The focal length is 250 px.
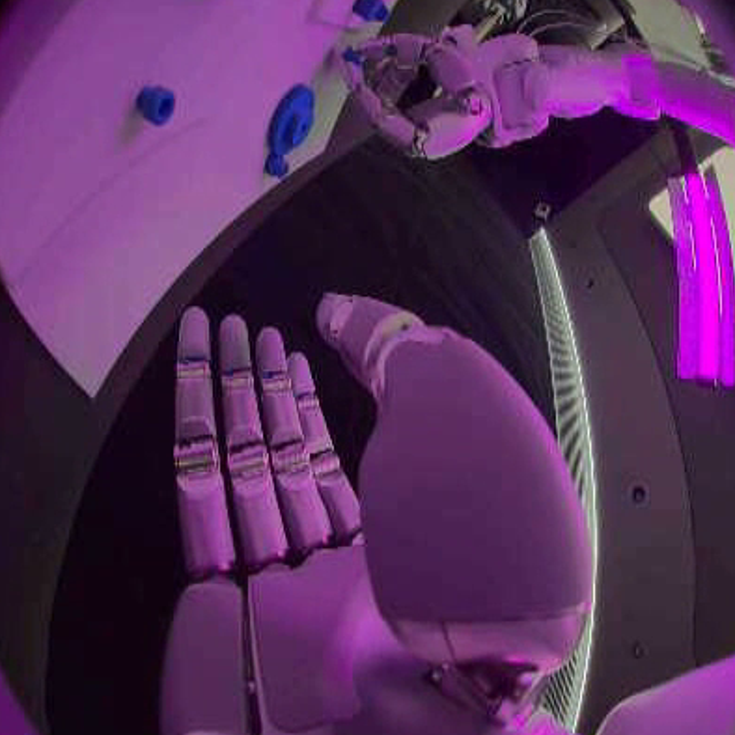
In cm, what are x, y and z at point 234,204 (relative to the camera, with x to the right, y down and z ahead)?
(-12.9, -12.9, 20.9)

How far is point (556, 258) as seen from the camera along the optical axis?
83.64 inches

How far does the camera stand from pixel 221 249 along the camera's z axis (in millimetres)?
257

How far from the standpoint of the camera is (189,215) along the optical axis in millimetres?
153

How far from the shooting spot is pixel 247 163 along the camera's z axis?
7.41 inches

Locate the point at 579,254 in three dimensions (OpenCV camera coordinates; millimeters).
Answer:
(2033, -937, 1845)

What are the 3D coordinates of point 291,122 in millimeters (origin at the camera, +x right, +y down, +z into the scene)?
(-72, -188, 194)

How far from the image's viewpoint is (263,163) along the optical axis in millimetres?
215

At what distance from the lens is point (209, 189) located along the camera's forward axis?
16.0 cm

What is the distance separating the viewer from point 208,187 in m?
0.157

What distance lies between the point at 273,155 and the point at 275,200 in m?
0.122

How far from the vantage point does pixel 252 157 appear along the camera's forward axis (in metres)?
0.190

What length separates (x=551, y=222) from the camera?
229.1cm
